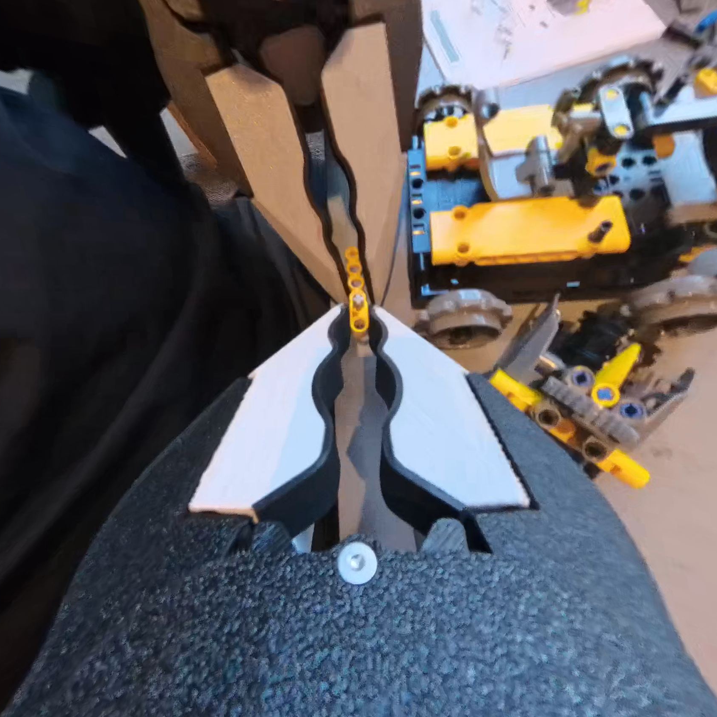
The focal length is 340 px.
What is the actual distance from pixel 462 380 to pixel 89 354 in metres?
0.146

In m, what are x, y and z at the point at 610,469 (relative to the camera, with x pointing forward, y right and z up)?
(0.116, 0.085, -0.037)

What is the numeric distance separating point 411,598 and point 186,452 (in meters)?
0.053

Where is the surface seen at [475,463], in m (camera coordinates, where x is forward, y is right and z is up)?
(0.073, 0.025, -0.022)

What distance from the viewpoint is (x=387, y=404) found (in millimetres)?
113

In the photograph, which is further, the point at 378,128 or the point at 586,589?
the point at 378,128

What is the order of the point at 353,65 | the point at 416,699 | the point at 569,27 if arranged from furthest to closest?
the point at 569,27 → the point at 353,65 → the point at 416,699

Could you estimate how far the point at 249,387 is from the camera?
9.2 cm

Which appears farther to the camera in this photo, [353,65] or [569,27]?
[569,27]

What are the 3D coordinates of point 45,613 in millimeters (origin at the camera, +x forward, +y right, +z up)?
(150, -133, -108)

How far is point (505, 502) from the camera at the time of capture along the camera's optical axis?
66mm

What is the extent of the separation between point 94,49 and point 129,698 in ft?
1.044

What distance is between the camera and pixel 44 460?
0.130m

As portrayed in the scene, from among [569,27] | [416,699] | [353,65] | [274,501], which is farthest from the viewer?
[569,27]

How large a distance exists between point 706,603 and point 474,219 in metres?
0.166

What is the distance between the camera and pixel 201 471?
7.0cm

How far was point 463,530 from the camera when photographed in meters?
0.062

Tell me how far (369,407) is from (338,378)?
0.194 ft

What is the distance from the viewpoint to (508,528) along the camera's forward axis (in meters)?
0.062

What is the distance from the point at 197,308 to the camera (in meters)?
0.177

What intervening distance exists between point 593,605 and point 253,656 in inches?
1.91

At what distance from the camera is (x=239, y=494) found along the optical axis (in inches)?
2.62

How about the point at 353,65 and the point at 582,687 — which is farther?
the point at 353,65
